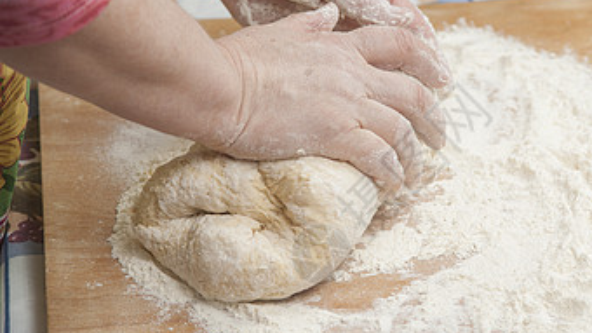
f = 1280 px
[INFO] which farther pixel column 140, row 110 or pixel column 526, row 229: pixel column 526, row 229
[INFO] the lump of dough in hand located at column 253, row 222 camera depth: 894mm
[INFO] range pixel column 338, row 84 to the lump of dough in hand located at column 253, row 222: 113mm
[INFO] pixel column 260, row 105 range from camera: 867mm
